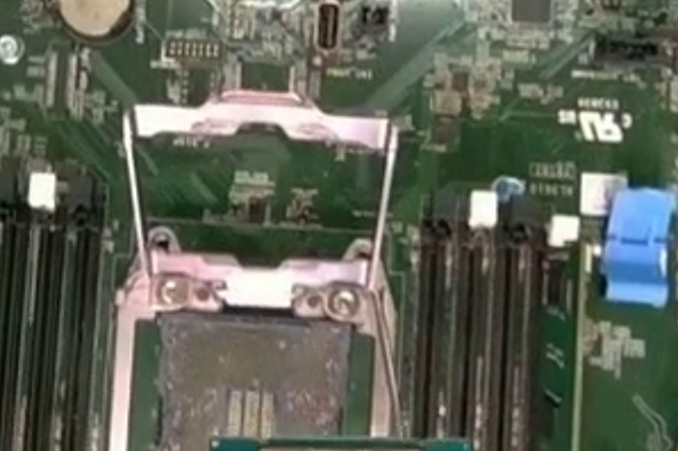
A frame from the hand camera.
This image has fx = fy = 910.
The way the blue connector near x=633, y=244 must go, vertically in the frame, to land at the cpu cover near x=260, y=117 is up.
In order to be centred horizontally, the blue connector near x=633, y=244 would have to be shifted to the left.
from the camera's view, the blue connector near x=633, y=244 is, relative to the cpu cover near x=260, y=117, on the right.
